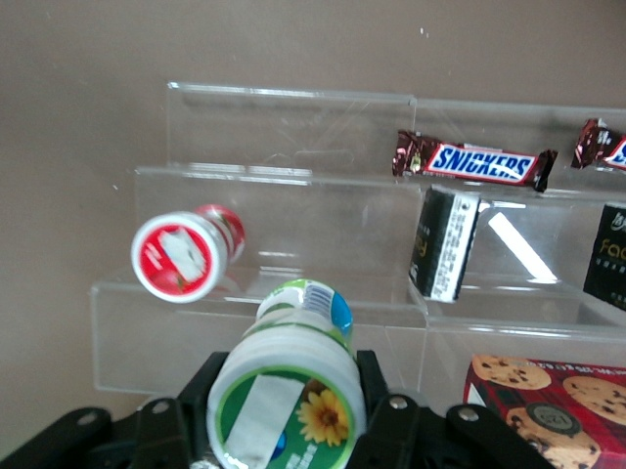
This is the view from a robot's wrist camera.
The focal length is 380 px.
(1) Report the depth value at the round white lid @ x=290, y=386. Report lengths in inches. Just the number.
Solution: 4.7
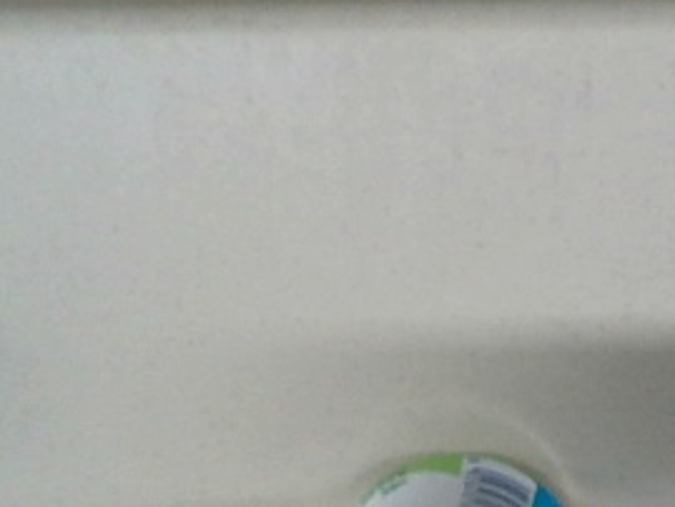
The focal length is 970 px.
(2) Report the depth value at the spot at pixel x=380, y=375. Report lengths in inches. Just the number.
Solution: 8.0
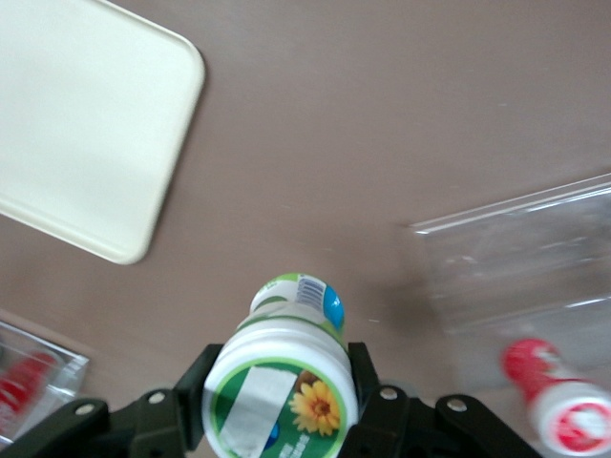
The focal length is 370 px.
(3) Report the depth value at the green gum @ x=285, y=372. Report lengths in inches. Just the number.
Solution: 4.7
